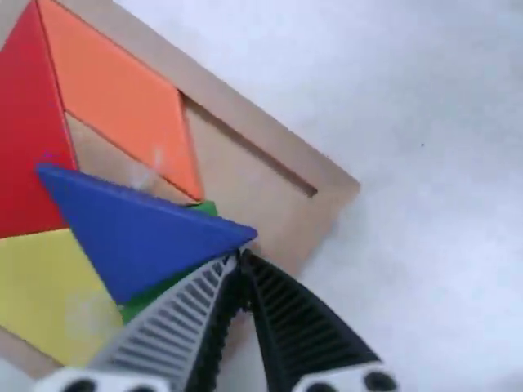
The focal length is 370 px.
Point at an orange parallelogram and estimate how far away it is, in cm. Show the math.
Pixel: (122, 106)
Endpoints: (98, 132), (144, 65)
Apparent size = sqrt((144 - 98)^2 + (132 - 65)^2) = 81 px
True size ≈ 2.3 cm
Depth = focal length * true size / apparent size = 370 * 2.3 / 81 = 10.5 cm
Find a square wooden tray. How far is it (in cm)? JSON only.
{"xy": [270, 155], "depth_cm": 10.8}
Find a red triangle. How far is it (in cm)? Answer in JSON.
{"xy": [24, 147], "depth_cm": 10.9}
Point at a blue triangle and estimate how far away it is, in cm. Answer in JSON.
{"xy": [138, 237], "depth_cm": 10.9}
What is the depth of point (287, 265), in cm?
11.6
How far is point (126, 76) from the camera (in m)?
0.104
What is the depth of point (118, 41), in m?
0.103
